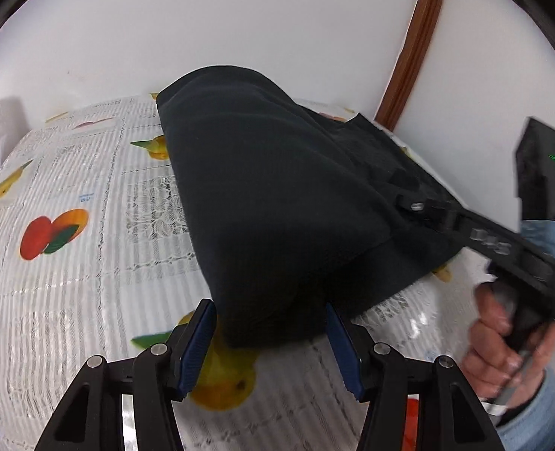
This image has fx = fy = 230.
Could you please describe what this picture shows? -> A dark piece of fabric, which looks like a pair of black trousers or shorts, lies on a table covered with a pale fruit-print cloth, with black gripper fingers at the bottom and a person's hand near another dark device on the right.
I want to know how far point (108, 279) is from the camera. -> 11.7 centimetres
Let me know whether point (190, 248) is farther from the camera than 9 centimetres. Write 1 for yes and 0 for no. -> 1
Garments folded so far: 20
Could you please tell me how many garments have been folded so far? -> 20 garments
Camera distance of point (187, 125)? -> 15.6 centimetres
